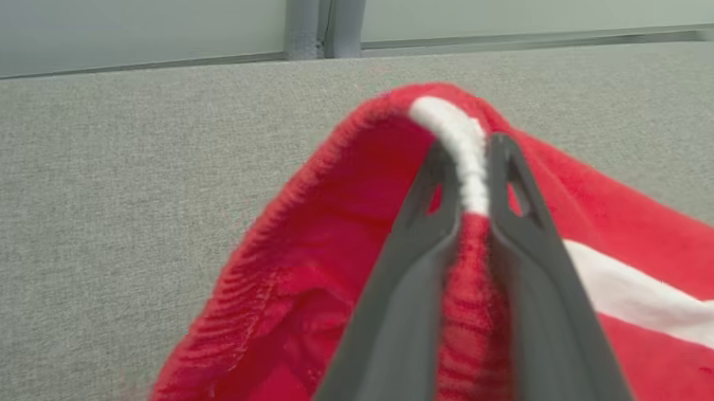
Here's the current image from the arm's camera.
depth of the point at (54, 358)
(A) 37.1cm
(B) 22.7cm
B

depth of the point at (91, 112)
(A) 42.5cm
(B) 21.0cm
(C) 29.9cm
C

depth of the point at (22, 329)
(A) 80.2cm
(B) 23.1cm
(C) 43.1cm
B

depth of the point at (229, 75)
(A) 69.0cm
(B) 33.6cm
B

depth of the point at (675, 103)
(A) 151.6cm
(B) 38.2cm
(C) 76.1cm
B

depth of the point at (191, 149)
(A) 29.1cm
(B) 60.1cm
A

